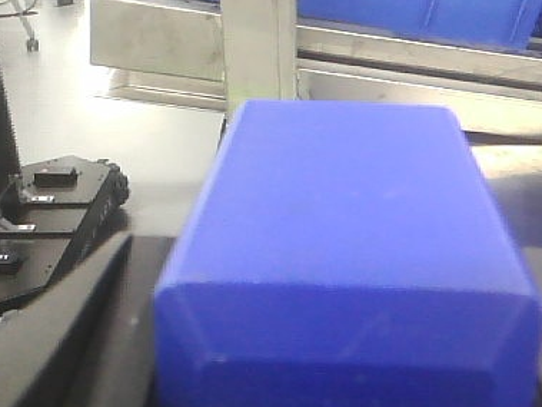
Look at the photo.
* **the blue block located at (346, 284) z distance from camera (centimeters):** 7.3
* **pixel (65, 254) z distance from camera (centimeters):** 155.7
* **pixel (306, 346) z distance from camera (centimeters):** 7.4
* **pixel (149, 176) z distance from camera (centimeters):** 204.0
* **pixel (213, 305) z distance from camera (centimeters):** 7.4
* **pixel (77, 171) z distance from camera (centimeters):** 184.7
